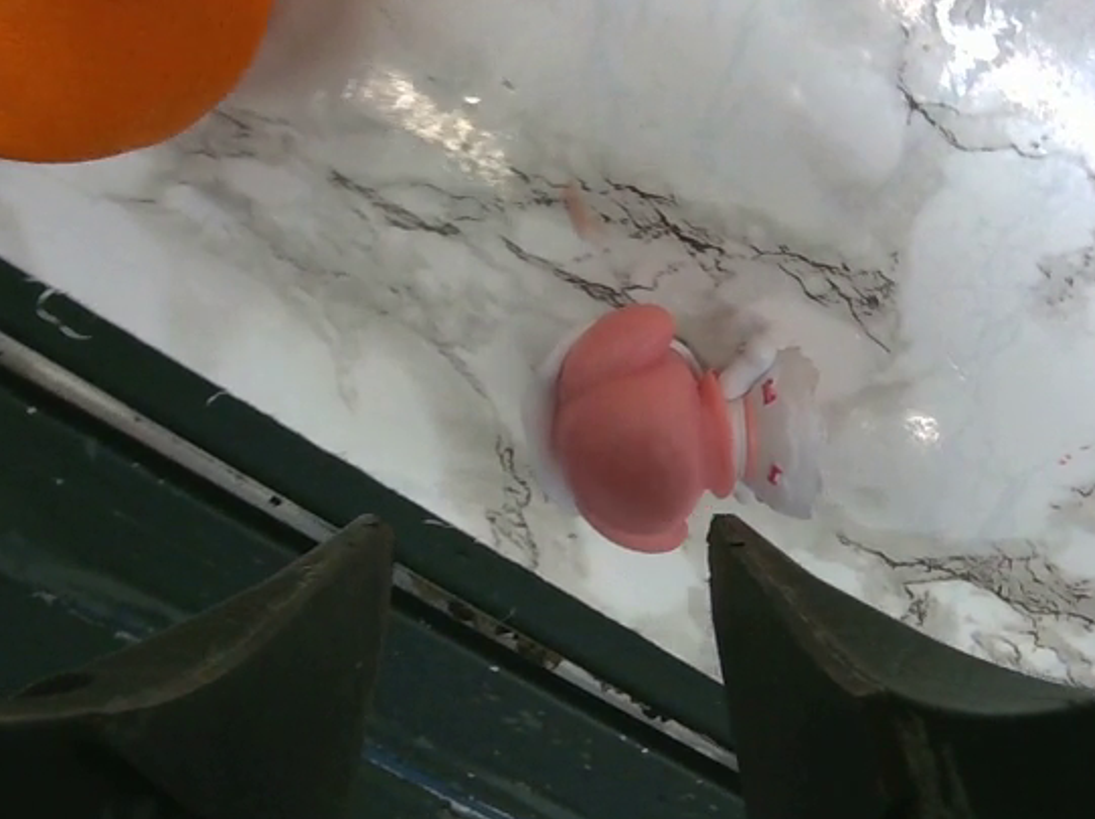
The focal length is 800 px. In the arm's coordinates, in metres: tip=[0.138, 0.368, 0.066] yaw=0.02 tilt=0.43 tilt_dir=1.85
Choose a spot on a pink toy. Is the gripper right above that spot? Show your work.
Pink toy: at (640, 433)
Going straight down, the gripper lands at: (564, 472)
Gap right in the image ≈ 0.016 m
Gap up in the image ≈ 0.011 m
Image right, in the arm's axes = (cos(yaw), sin(yaw)) = (cos(0.02), sin(0.02)) = (1.000, 0.020)
Image up, in the arm's axes = (-sin(yaw), cos(yaw)) = (-0.020, 1.000)
Move = gap right * image right + gap up * image up = 0.016 * (1.000, 0.020) + 0.011 * (-0.020, 1.000) = (0.016, 0.011) m
Goal = tip + move = (0.138, 0.368) + (0.016, 0.011) = (0.154, 0.379) m
Distance to move = sqrt(0.016^2 + 0.011^2) = 0.019 m
Lined up (within 0.02 m)? 0.019 < 0.02, so yes
